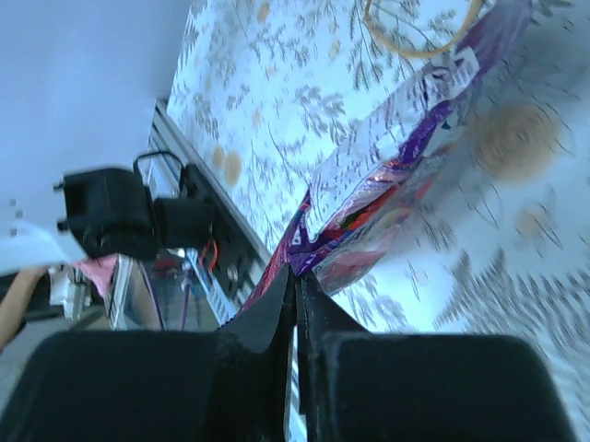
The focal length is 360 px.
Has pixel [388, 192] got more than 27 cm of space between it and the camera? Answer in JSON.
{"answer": false}
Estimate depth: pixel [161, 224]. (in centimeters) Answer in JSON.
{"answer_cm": 38.0}
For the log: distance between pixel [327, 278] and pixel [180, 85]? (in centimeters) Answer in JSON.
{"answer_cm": 49.0}
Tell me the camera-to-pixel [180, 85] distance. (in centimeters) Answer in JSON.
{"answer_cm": 54.0}
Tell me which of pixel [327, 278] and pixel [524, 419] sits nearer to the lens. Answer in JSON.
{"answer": "pixel [524, 419]"}
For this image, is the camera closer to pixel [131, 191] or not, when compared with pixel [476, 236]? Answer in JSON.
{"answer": false}
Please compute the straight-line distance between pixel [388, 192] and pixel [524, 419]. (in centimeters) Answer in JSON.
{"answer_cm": 10.8}
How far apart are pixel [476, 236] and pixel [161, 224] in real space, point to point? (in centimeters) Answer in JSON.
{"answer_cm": 30.3}
